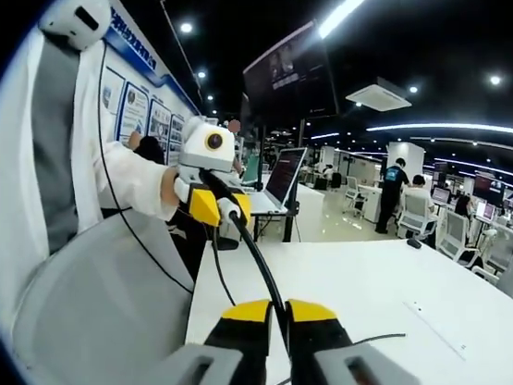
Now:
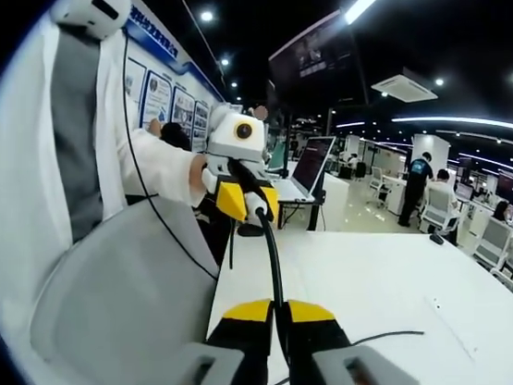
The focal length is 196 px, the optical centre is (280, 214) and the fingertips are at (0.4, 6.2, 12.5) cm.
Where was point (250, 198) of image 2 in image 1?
[222, 203]
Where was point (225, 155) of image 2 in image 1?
[197, 166]
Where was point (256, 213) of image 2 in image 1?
[230, 216]
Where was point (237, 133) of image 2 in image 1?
[208, 144]
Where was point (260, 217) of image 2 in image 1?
[234, 220]
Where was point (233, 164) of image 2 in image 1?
[204, 174]
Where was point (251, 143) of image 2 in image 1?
[222, 154]
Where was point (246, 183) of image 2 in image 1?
[218, 191]
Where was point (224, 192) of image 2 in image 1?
[196, 199]
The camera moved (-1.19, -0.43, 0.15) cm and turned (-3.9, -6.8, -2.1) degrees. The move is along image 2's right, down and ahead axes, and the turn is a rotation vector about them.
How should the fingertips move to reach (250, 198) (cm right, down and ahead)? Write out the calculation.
Match in image 1: (222, 203)
Lens distortion: too large to triangulate
Depth by eye ≈ 19.8 cm
Right of the camera ≈ -3.2 cm
Down from the camera ≈ -1.6 cm
Offset = (right, down, depth) − fingertips = (-3.2, -1.6, 19.8) − (0.4, 6.2, 12.5) = (-3.6, -7.8, 7.3) cm
Between the fingers? no
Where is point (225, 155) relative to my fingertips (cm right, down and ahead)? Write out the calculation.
Match in image 1: (197, 166)
Lens distortion: small
Without the rotation = (197, 166) rotated by (3.9, 6.8, 2.1) degrees = (224, 151)
Shift in y = 151 − 155 = -4 px, too small to triangulate
Depth by eye ≈ 24.8 cm
Right of the camera ≈ -7.4 cm
Down from the camera ≈ -7.9 cm
Offset = (right, down, depth) − fingertips = (-7.4, -7.9, 24.8) − (0.4, 6.2, 12.5) = (-7.8, -14.1, 12.3) cm
Between the fingers? no
